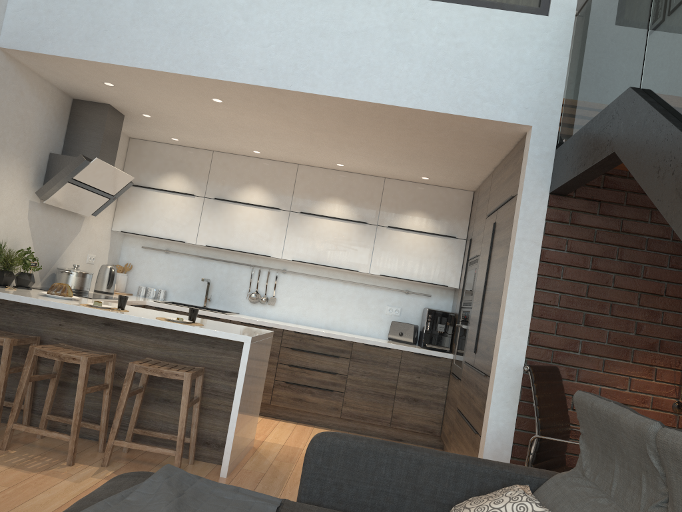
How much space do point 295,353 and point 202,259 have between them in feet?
4.94

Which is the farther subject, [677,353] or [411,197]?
[411,197]

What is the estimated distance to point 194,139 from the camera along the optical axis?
18.1 ft

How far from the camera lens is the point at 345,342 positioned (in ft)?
17.6

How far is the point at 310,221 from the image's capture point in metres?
5.74

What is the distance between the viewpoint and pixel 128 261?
6129 millimetres

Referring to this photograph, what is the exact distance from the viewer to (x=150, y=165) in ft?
19.3

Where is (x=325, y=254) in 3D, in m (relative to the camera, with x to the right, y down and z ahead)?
(-0.15, -0.02, 5.70)

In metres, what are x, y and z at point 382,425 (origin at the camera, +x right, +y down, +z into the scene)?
(0.37, 1.51, 5.28)

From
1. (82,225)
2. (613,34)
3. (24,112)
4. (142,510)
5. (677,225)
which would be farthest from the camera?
(82,225)

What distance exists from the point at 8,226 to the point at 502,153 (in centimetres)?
360

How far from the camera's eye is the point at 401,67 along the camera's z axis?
3677mm

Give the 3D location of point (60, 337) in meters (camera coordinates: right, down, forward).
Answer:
(-1.85, 0.54, 3.88)

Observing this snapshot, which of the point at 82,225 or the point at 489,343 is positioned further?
the point at 82,225

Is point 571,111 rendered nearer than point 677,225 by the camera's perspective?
No

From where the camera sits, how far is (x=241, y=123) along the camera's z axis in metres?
4.68

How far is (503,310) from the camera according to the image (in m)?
3.56

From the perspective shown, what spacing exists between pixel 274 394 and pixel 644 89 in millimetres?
3946

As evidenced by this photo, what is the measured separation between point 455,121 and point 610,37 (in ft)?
3.33

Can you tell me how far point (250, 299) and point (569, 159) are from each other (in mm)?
3625

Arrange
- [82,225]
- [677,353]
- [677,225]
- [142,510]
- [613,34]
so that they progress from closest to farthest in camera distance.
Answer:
[142,510] → [677,225] → [613,34] → [677,353] → [82,225]

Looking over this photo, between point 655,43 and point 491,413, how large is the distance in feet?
6.94

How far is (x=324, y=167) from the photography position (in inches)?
227
